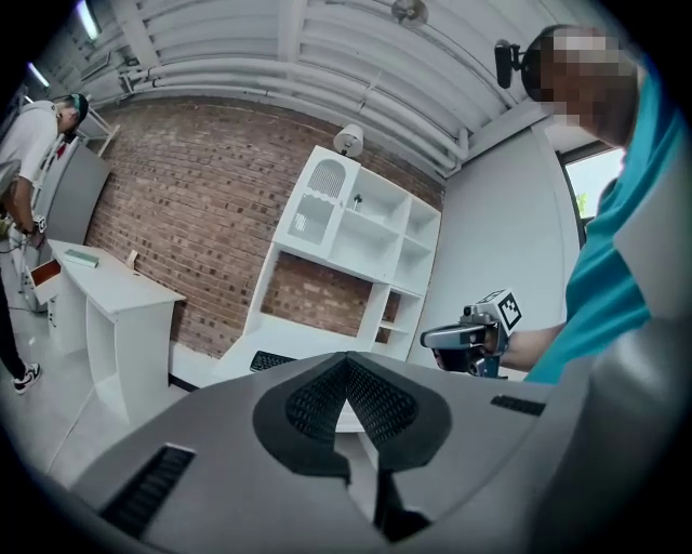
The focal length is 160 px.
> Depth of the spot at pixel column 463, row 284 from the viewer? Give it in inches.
around 44.1 inches
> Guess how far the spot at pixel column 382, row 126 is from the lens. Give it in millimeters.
around 1136 millimeters
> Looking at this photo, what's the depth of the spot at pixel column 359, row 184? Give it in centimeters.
around 106.1 centimeters
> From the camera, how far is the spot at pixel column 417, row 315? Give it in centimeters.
around 103.1 centimeters
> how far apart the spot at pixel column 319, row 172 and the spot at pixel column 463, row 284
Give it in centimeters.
around 128.3 centimeters
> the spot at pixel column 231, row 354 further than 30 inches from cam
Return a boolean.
false
